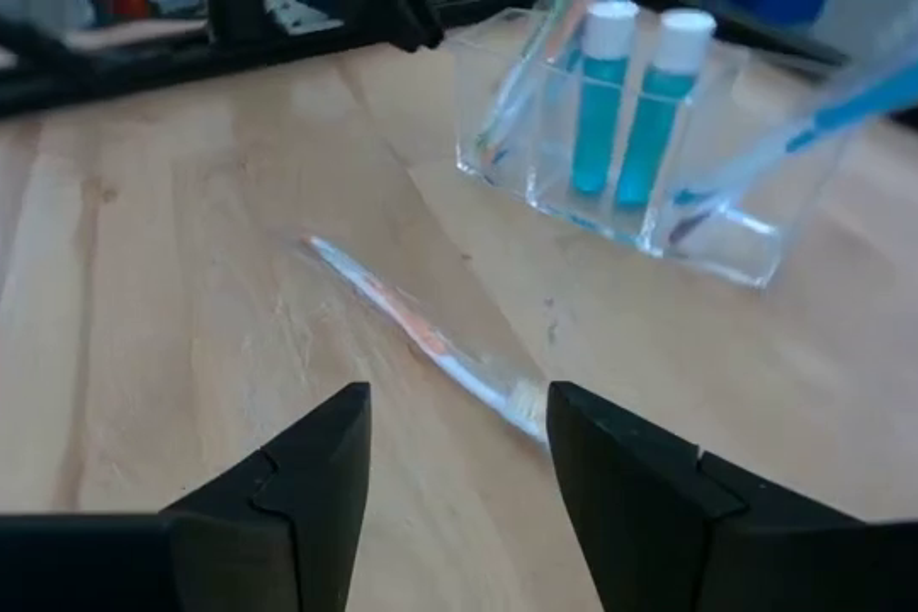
(1) alignment move for the toothbrush seen at (x=517, y=405)?
Solution: 34 millimetres to the right, 57 millimetres down
(2) Determine the axial distance between the fingertips and the toothbrush seen at (x=517, y=405).
Solution: ~97 millimetres
